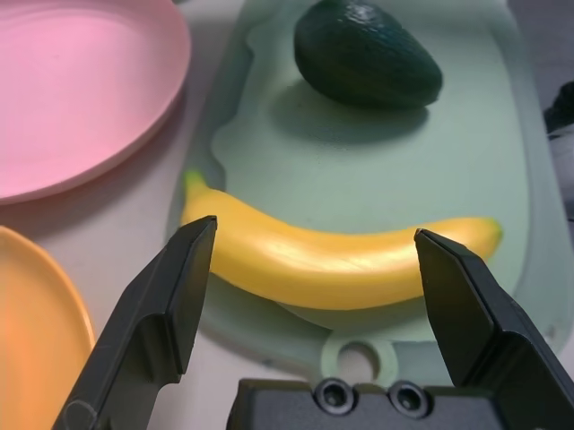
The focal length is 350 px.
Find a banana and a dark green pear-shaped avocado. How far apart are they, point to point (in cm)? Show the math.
Banana: pixel (290, 264), depth ≈ 14.7 cm
Dark green pear-shaped avocado: pixel (357, 55), depth ≈ 18.9 cm
Offset in the image plane ≈ 11.3 cm
Depth offset = 18.9 - 14.7 = 4.2 cm
Straight-line distance = √(offset in the image plane² + depth offset²) = √(11.3² + 4.2²) = 12.1 cm
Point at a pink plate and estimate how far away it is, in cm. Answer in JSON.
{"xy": [94, 69], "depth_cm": 23.9}
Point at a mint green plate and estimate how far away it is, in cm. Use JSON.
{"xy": [321, 165], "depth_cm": 20.8}
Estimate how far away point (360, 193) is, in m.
0.200
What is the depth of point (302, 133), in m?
0.218
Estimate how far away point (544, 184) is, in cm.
20.0
